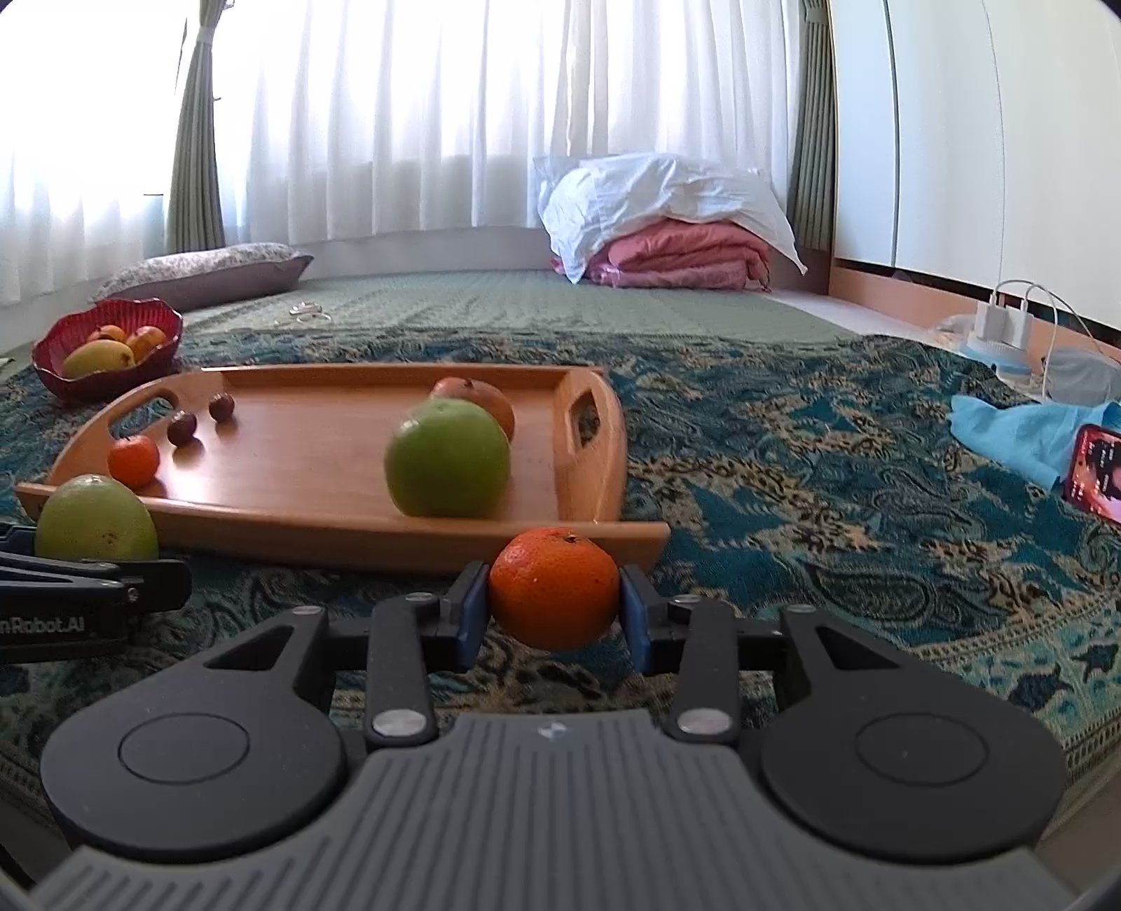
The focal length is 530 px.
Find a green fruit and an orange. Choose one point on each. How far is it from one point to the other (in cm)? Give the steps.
Green fruit: at (449, 453), depth ≈ 21.2 cm
Orange: at (554, 586), depth ≈ 12.3 cm
Difference across the image ≈ 5.3 cm
Depth difference = 21.2 - 12.3 = 8.9 cm
Straight-line distance = √(difference across the image² + depth difference²) = √(5.3² + 8.9²) = 10.4 cm
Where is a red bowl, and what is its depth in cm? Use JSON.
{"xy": [122, 311], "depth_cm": 53.0}
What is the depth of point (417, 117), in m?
1.463
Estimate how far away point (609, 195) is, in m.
1.326
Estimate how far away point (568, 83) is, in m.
1.434
